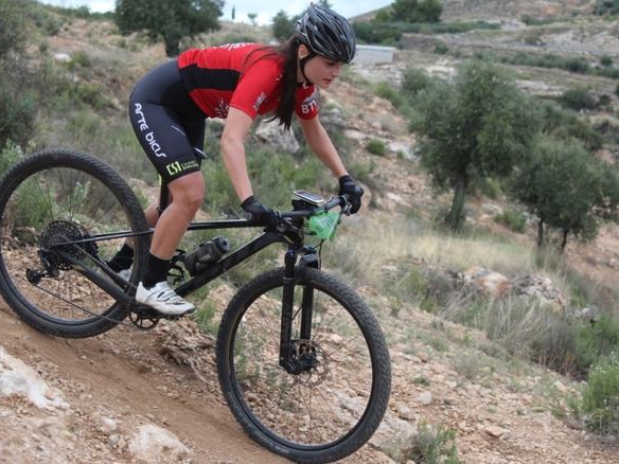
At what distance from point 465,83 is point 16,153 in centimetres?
1878

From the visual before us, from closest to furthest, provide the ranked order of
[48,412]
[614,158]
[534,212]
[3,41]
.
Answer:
[48,412] → [3,41] → [534,212] → [614,158]

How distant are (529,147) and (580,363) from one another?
51.3ft

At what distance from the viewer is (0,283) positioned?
4388mm

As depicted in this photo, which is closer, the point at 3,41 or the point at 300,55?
the point at 300,55

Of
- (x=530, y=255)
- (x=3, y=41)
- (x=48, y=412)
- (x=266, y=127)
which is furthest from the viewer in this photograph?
(x=266, y=127)

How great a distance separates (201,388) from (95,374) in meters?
0.66

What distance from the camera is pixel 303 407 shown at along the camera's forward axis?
13.6 ft

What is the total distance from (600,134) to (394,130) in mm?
24100

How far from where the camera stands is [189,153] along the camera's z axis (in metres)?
3.80

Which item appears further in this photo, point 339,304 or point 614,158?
point 614,158

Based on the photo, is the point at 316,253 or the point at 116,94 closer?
the point at 316,253

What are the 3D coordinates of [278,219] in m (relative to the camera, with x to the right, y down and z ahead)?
(-0.15, -0.06, 3.61)

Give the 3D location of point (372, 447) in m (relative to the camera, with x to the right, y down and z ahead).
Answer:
(0.37, 1.26, 4.48)

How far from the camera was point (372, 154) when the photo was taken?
82.9ft

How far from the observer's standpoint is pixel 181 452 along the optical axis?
138 inches

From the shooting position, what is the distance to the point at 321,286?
3.69 m

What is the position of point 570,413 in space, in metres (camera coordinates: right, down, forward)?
(2.09, 1.45, 6.14)

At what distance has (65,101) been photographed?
1126 cm

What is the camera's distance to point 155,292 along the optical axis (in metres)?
3.86

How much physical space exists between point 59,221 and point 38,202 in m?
0.56

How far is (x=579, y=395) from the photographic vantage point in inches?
269

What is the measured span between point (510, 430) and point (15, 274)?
354 centimetres
